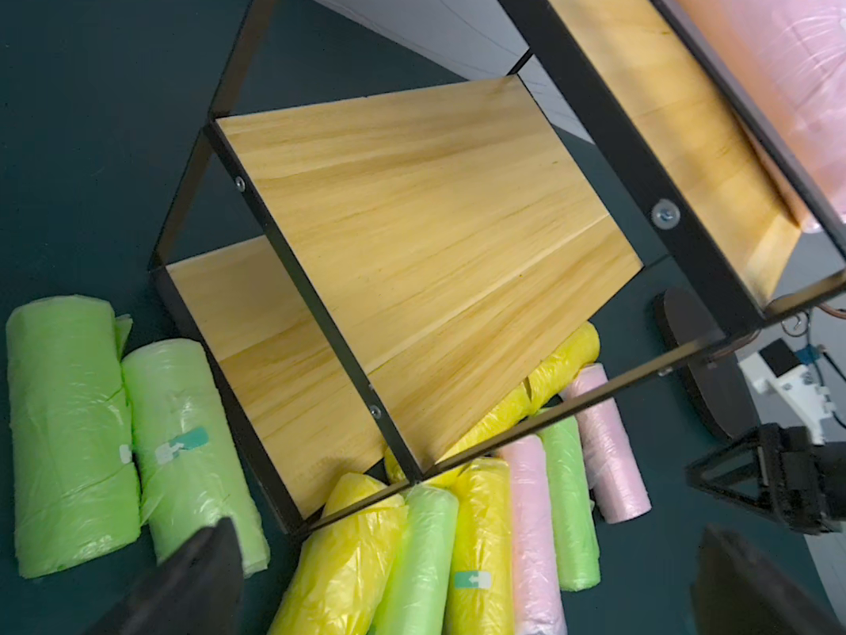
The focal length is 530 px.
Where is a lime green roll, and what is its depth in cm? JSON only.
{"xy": [69, 407], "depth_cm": 28.6}
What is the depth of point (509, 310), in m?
0.336
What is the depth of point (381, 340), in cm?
27.0
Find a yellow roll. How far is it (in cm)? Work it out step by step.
Pixel: (333, 596)
Edge pixels: (284, 596), (366, 632)
Size in pixels = √((366 − 284)² + (632 − 596)²) = 90 px
Actual size ≈ 5.3 cm
Depth = focal length × actual size ÷ size in pixels = 530 × 5.3 ÷ 90 = 31.2 cm
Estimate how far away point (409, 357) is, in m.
0.275
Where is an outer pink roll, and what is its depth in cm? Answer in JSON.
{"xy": [613, 470], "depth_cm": 52.5}
